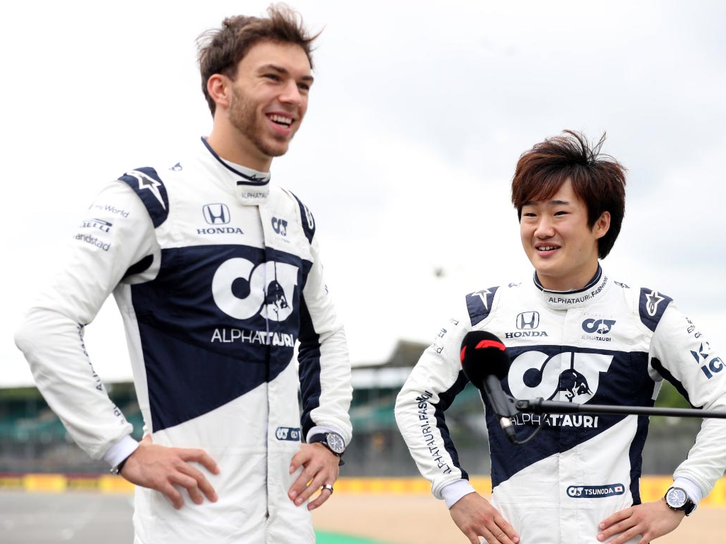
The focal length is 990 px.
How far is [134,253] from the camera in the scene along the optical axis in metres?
2.80

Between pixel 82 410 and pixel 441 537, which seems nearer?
pixel 82 410

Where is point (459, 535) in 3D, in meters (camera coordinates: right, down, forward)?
(1.50, 4.10, 15.37)

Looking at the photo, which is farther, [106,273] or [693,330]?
[693,330]

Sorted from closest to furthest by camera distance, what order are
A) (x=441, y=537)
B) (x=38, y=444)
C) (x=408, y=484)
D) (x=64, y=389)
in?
(x=64, y=389) → (x=441, y=537) → (x=408, y=484) → (x=38, y=444)

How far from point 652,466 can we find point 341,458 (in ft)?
79.5

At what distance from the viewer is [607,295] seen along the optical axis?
3.58m

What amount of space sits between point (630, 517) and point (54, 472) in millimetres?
46249

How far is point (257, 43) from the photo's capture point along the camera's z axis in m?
2.98

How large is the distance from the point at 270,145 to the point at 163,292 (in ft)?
1.77

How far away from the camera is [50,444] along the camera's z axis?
47.8 m

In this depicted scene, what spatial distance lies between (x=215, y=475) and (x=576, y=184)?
5.40ft

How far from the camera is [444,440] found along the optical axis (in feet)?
11.8

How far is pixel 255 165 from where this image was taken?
306 cm

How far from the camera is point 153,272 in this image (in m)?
2.87

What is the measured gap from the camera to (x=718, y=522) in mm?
17221

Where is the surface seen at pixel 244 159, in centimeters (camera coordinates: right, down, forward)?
(-36, -35, 304)

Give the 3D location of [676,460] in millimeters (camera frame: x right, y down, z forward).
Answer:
(8059, 4846, 25382)

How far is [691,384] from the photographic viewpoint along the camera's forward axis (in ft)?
11.1

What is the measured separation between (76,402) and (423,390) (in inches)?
55.7

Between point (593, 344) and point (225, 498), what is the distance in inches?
56.6

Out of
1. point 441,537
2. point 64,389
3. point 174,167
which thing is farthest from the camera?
point 441,537

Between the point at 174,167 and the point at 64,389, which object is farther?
the point at 174,167
